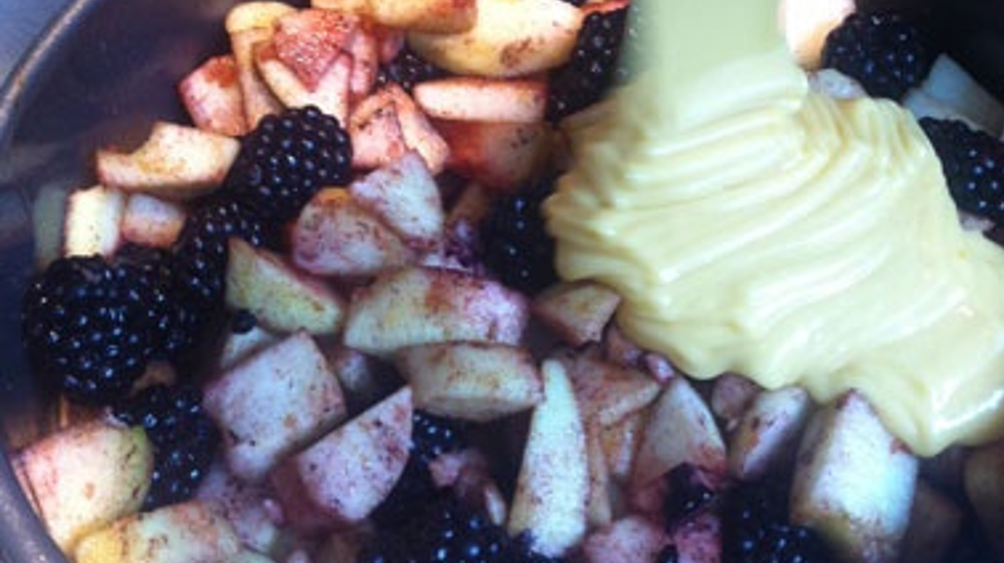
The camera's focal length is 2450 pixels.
Estimate the physical length of the chopped apple piece at (553, 471) from the picture. (in cm)
=> About 3.3 cm
From this vantage point, how far off is the chopped apple piece at (553, 471)? (in cm)
=> About 42.8 cm
